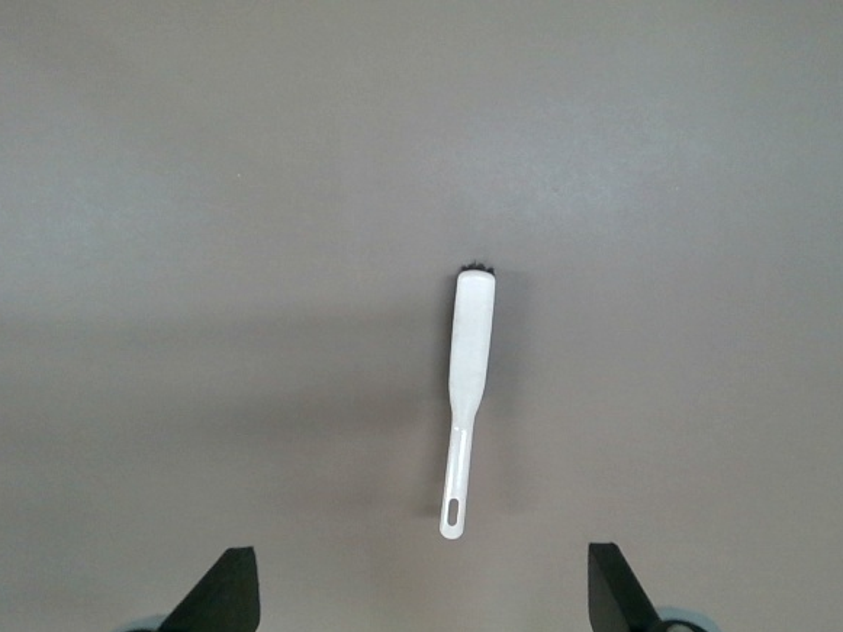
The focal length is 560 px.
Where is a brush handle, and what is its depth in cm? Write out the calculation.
Location: (462, 434)
Opposite edges: (450, 538), (463, 426)
Size in pixels = √((463 - 450)² + (538 - 426)²) = 113 px
Real size ≈ 11.8 cm
Depth = focal length · real size / size in pixels = 560 · 11.8 / 113 = 58.5 cm
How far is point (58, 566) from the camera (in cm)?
69.8
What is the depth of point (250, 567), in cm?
14.4
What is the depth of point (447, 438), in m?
0.649
